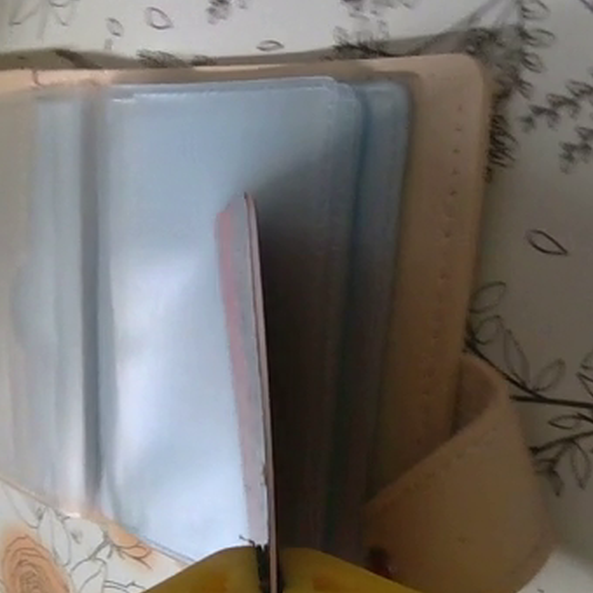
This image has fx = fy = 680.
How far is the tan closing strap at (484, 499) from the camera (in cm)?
10.1
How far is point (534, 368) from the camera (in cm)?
9.8
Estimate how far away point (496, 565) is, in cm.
9.6
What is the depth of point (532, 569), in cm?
9.7
